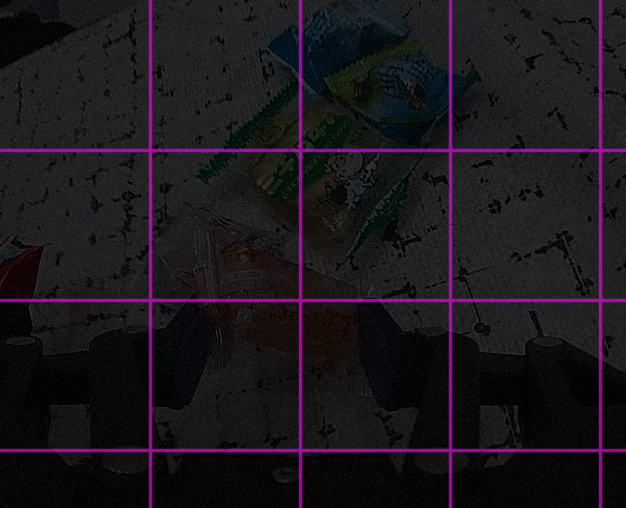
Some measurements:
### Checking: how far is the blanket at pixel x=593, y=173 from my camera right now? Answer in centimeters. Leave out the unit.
17.5

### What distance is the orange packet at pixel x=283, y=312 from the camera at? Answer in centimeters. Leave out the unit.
13.3

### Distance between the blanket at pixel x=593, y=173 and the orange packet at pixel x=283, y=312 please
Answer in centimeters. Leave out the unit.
12.5

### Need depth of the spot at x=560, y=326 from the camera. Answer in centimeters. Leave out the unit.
17.1

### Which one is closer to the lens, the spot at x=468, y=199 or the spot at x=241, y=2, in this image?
spot at x=468, y=199

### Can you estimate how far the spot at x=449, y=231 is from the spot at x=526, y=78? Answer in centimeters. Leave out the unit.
7.0

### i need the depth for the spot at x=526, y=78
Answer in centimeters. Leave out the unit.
19.4

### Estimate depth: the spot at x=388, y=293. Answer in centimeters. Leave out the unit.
19.6

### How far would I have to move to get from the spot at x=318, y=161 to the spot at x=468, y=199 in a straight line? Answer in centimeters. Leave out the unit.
6.1

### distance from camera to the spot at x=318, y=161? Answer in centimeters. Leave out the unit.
20.5

